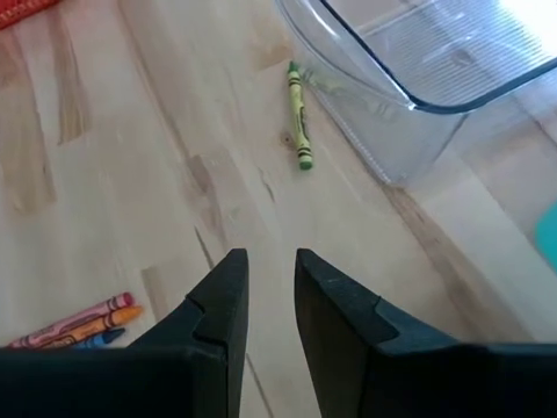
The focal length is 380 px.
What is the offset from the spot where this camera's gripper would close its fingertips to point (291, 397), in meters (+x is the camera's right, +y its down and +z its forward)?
(0.007, 0.084, 0.096)

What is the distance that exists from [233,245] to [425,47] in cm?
20.4

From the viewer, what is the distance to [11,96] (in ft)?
1.016

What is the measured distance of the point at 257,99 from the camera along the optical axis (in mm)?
284

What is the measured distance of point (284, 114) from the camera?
0.909 feet

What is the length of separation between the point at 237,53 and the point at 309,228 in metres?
0.160

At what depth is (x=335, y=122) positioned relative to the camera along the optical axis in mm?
271

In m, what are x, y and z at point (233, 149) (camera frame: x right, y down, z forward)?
(-0.032, -0.043, 0.269)

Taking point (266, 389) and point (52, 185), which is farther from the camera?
point (52, 185)

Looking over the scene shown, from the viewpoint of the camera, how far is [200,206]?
254 mm

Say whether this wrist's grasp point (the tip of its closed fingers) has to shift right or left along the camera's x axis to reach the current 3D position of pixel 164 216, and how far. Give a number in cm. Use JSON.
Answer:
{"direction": "left", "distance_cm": 7.8}

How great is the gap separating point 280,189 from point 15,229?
196mm

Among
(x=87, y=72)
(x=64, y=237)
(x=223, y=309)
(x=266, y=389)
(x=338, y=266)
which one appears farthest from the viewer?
(x=87, y=72)

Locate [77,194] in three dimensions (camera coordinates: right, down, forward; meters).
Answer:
(-0.149, -0.011, 0.266)

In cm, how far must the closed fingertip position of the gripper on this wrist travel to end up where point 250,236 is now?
13.5

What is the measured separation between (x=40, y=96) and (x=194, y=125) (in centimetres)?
14.9

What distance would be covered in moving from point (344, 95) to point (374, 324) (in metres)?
0.237

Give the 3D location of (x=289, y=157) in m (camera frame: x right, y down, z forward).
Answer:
(0.007, -0.036, 0.263)

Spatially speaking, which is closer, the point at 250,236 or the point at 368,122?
the point at 250,236

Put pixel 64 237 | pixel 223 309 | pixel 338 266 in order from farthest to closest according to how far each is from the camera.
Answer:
pixel 64 237 → pixel 338 266 → pixel 223 309

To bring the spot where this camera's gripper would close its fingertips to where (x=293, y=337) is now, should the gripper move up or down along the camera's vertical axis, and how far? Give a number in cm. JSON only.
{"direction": "down", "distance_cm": 5.6}

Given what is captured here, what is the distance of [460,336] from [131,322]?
188mm

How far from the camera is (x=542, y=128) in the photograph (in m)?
0.255

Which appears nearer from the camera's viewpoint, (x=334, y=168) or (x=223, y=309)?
(x=223, y=309)

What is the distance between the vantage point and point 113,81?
0.305 m

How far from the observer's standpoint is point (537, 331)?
0.689 ft

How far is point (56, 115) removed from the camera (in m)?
0.297
